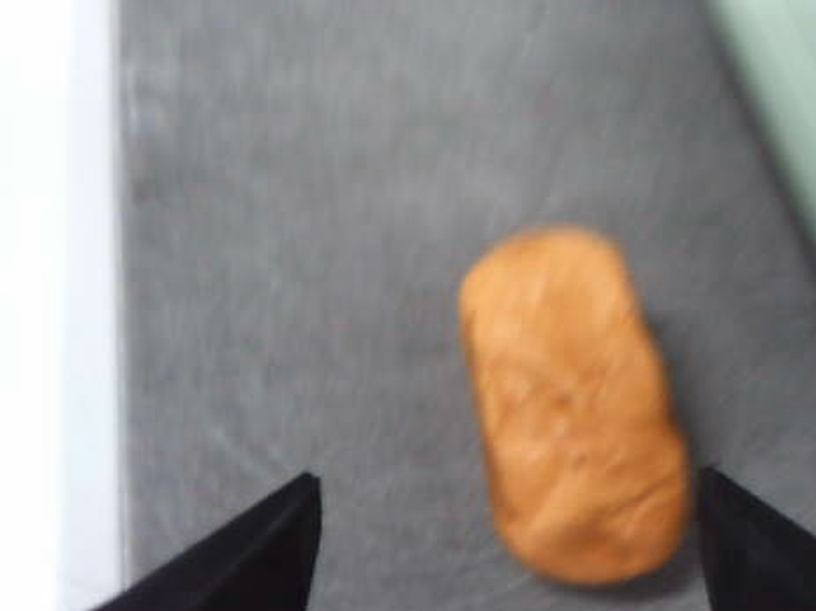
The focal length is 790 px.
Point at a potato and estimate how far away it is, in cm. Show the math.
Pixel: (573, 402)
Edge pixels: (547, 228), (607, 583)
Size in the image = sqrt((607 - 547)^2 + (583 - 228)^2) = 360 px
Physical size ≈ 8.8 cm
Distance from the camera = focal length * physical size / size in the image = 790 * 8.8 / 360 = 19.3 cm
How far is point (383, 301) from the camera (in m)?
0.245
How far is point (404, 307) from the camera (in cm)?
24.5
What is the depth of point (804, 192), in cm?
22.9
